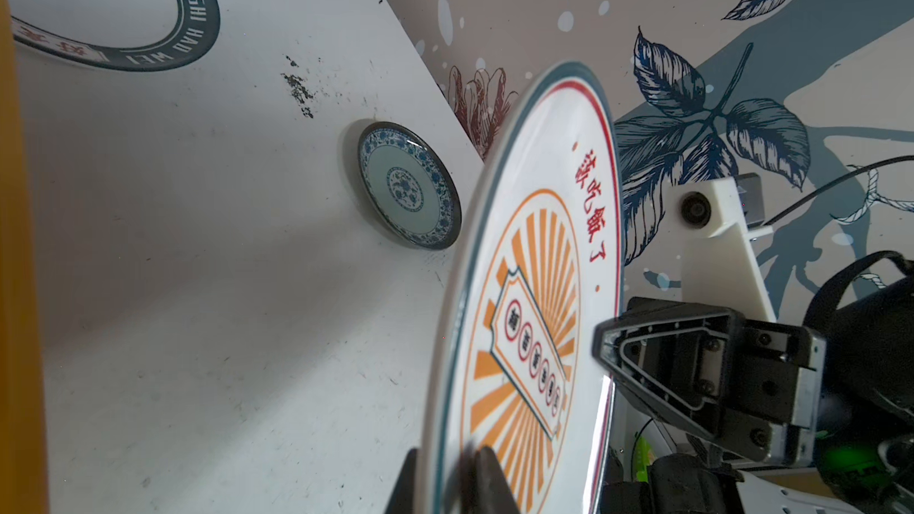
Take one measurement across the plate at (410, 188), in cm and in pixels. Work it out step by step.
Real size ≈ 15.0 cm
Opposite edges: (373, 124), (445, 247)
Apparent size = sqrt((445 - 373)^2 + (247 - 124)^2) = 143 px
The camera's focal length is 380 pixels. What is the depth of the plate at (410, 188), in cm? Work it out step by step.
Distance = focal length * real size / apparent size = 380 * 15.0 / 143 = 39.9 cm
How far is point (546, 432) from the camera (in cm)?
14.9
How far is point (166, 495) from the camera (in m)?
0.191
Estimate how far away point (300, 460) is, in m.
0.242
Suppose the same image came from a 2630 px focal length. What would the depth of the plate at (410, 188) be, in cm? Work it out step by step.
Distance = focal length * real size / apparent size = 2630 * 15.0 / 143 = 275.9 cm
